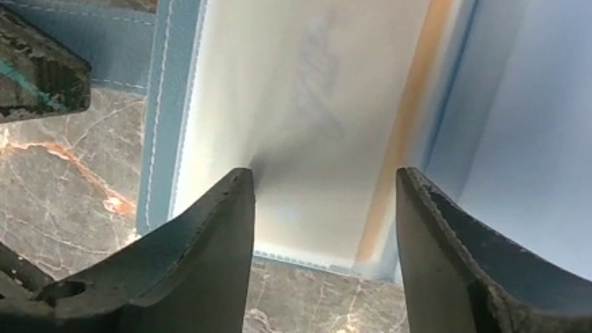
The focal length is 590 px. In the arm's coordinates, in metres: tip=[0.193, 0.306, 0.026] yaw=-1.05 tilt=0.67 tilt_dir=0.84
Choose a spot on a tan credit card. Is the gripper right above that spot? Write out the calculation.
Tan credit card: pixel (327, 84)
Spot straight below the gripper: (329, 173)
Offset right in the picture ≈ 0.000 m
Offset up in the picture ≈ 0.024 m
Picture right, in the arm's axes = (cos(yaw), sin(yaw)) = (cos(-1.05), sin(-1.05)) = (0.498, -0.867)
Picture up, in the arm's axes = (-sin(yaw), cos(yaw)) = (0.867, 0.498)
Move = offset right · picture right + offset up · picture up = 0.000 · (0.498, -0.867) + 0.024 · (0.867, 0.498) = (0.021, 0.012) m
Goal = tip + move = (0.193, 0.306) + (0.021, 0.012) = (0.214, 0.318) m
Length of the move = √(0.021² + 0.012²) = 0.024 m
Lined up (within 0.02 m)? 0.024 ≥ 0.02, so no
